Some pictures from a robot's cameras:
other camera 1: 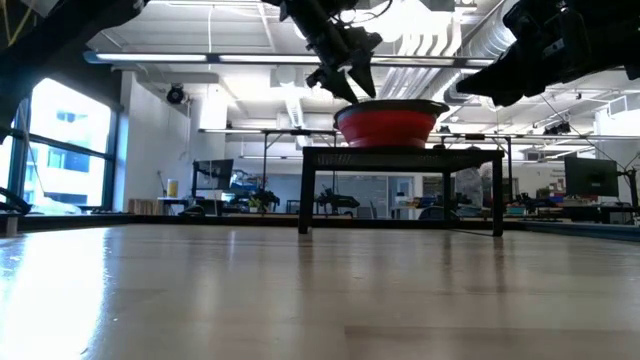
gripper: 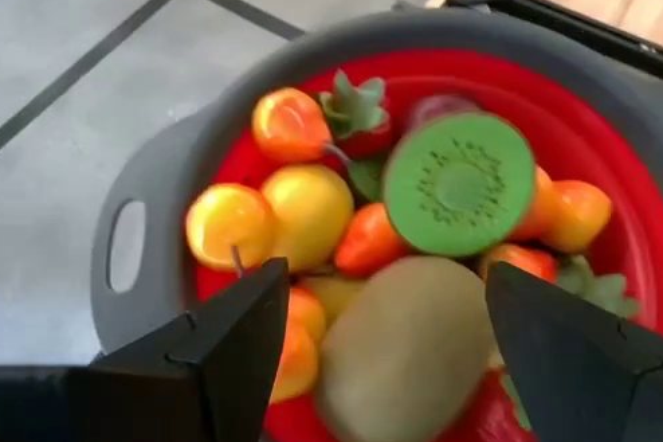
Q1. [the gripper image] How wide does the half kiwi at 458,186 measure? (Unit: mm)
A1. 51

